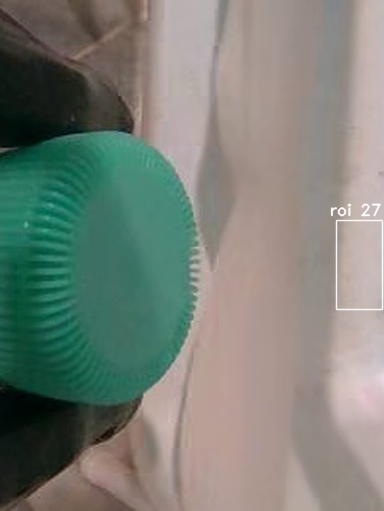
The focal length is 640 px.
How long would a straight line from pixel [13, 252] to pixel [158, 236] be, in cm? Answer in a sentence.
The estimated distance from pixel [158, 236] to pixel [13, 252] is 2.0 cm.
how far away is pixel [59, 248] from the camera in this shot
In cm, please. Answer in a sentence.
The distance from the camera to pixel [59, 248] is 6.2 cm.
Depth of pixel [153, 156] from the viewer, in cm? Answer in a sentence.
Relative to the camera, pixel [153, 156] sits at a depth of 7.5 cm.
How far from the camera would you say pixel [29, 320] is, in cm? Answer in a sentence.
The distance between the lens and pixel [29, 320] is 6.2 cm.
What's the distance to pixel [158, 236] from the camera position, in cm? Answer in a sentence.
Looking through the camera, pixel [158, 236] is about 7.5 cm away.
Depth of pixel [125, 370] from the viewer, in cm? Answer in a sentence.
The estimated depth of pixel [125, 370] from the camera is 7.2 cm.
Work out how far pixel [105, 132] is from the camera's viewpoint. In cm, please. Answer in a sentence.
In this image, the depth of pixel [105, 132] is roughly 7.1 cm.
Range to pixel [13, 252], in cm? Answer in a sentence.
The camera is separated from pixel [13, 252] by 6.1 cm.
